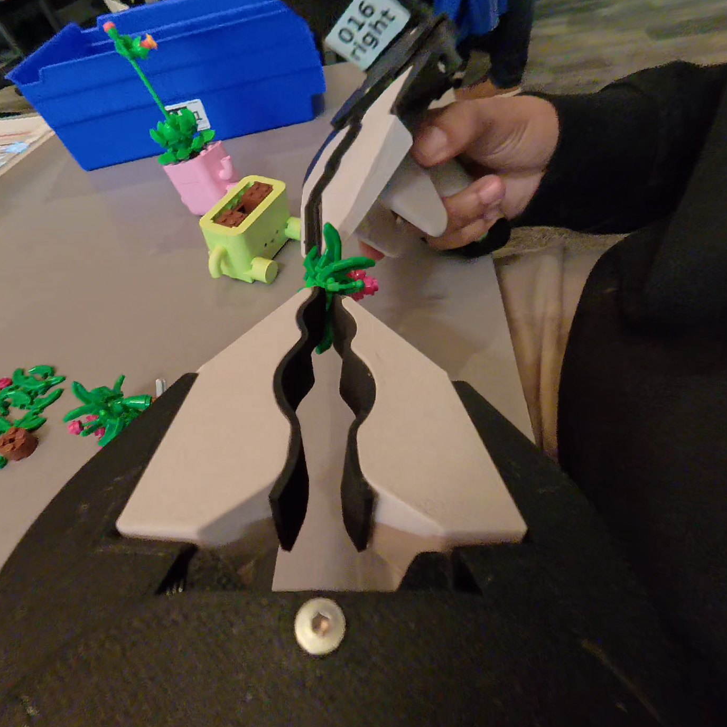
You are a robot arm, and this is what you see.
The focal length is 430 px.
> Find the distance between the pink pot located at [199, 180] and the camera. (Unit: inches)
12.3 inches.
> What depth would a depth sensor at the camera report for the green toy-brick plant sprig located at [336, 275], in inches?
5.9 inches.
> What's the distance from my viewpoint to the lime-green brick pot located at [245, 226], in inches?
10.3 inches.
